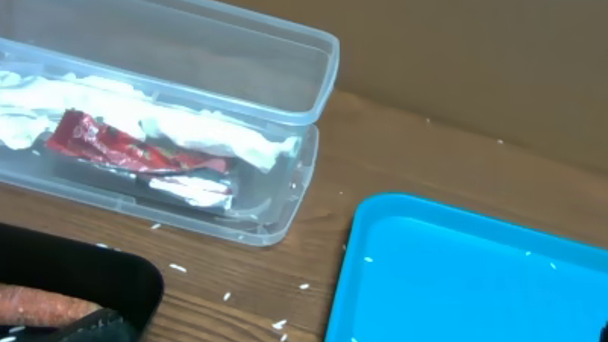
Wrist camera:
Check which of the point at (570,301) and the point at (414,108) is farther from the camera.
the point at (414,108)
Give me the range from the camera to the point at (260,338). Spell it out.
two hundred ninety-two millimetres
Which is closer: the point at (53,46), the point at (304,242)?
the point at (304,242)
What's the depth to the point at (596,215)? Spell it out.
four hundred eighty-six millimetres
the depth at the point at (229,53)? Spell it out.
four hundred seventy-one millimetres
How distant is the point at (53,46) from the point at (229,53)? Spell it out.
one hundred seventy-nine millimetres
